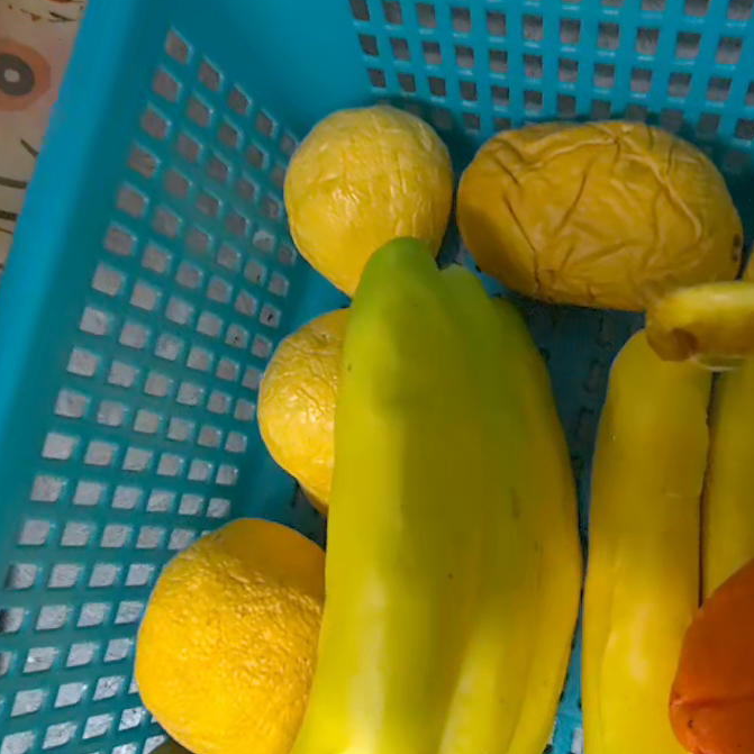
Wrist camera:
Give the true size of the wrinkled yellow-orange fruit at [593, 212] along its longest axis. 7.8 centimetres
